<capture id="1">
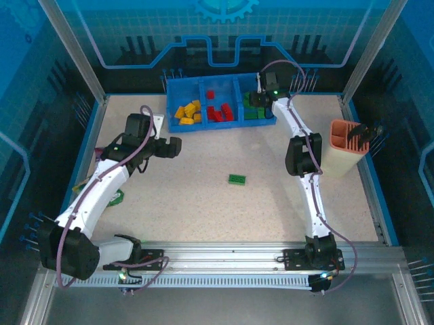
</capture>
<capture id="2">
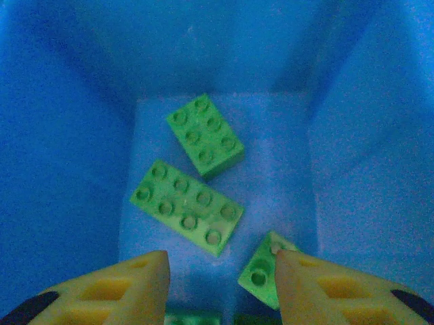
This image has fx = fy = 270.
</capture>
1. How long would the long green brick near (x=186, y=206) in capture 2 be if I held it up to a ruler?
End to end, the long green brick near (x=186, y=206) in capture 2 spans about 63 mm.
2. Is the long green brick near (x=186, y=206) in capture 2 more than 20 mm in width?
Yes.
